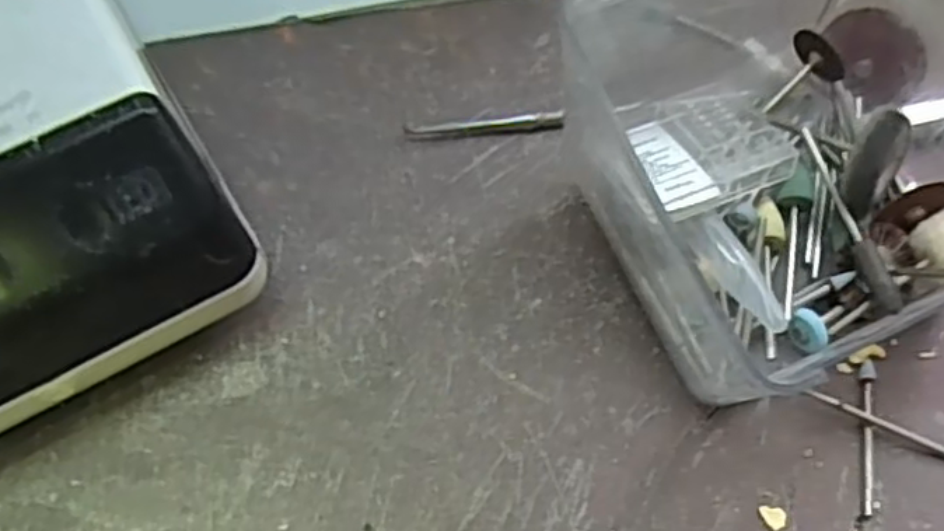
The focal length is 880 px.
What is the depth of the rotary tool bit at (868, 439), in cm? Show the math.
Opposite edges: (867, 358), (867, 521)
True span: about 4.2 cm
Apparent span = 521 - 358 = 163 px
Distance from the camera = focal length * true span / apparent span = 880 * 4.2 / 163 = 22.7 cm
